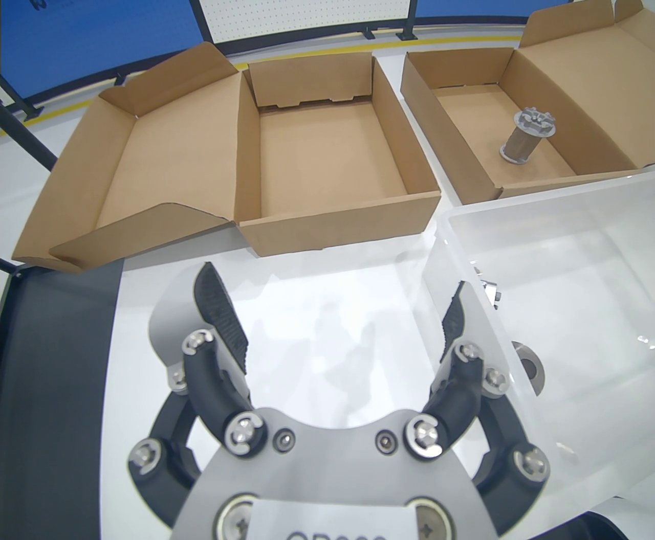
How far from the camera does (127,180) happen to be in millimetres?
327

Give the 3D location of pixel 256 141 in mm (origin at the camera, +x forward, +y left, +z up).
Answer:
(364, 97, 196)

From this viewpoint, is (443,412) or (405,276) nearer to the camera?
(443,412)

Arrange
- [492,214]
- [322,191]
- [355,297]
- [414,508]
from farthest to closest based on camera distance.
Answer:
1. [322,191]
2. [355,297]
3. [492,214]
4. [414,508]

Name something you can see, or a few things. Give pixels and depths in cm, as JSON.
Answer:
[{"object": "white bench", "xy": [317, 256], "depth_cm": 29.5}]

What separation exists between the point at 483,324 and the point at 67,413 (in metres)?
0.38

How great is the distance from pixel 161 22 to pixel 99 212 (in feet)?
2.54

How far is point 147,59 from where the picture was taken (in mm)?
720

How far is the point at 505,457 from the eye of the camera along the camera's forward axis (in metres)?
0.06

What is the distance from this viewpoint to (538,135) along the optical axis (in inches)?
11.66

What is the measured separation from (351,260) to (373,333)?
8.8cm

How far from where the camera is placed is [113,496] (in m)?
0.20

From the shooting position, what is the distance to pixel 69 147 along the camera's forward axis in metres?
0.30

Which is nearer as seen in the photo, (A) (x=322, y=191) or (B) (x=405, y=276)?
(B) (x=405, y=276)

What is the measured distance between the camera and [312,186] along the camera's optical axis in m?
0.34

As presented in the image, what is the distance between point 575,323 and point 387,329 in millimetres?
204

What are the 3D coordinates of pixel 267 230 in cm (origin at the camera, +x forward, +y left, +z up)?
(25.4, 5.5, 4.3)

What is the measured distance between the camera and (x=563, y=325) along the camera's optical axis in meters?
0.24
